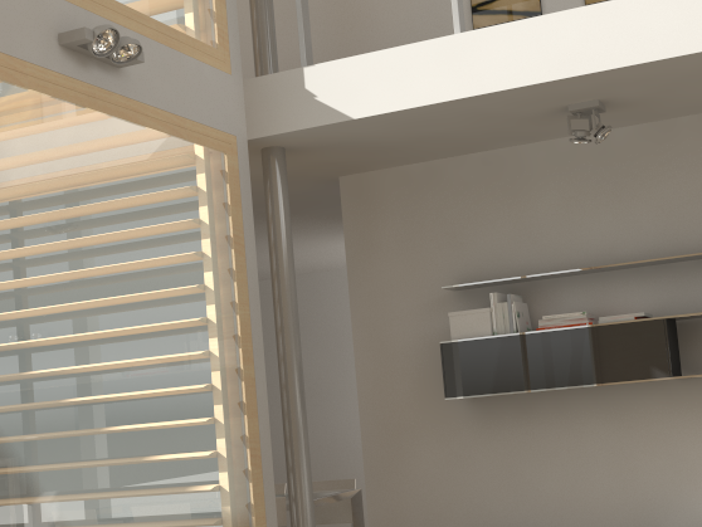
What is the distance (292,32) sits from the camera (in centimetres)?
678

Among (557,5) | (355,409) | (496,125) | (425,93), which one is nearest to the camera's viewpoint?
(425,93)

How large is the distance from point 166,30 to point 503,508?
300 cm

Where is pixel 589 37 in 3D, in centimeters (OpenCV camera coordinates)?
(104, -99, 484)

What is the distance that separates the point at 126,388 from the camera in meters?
4.44

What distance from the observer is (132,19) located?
190 inches

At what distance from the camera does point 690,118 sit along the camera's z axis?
18.7 ft

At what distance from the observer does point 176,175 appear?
4960 millimetres

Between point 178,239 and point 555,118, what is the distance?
6.53ft

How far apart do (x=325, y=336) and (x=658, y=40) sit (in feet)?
21.3

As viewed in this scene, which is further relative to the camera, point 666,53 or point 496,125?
point 496,125

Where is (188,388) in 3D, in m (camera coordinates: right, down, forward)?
(-0.69, 0.53, 4.81)

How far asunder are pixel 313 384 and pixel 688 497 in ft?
18.5

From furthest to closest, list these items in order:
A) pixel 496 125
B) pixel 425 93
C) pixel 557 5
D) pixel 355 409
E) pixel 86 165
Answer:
pixel 355 409
pixel 557 5
pixel 496 125
pixel 425 93
pixel 86 165

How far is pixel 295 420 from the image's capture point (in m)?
5.53

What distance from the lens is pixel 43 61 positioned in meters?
4.27

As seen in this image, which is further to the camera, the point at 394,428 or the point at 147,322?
the point at 394,428

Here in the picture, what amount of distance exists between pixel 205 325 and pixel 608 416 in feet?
7.18

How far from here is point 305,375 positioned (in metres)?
10.8

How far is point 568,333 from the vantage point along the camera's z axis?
5.58 meters

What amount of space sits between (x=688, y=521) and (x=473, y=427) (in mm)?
1253

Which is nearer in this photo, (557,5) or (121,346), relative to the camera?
(121,346)

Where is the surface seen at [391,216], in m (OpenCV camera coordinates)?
(0.24, -0.26, 6.39)
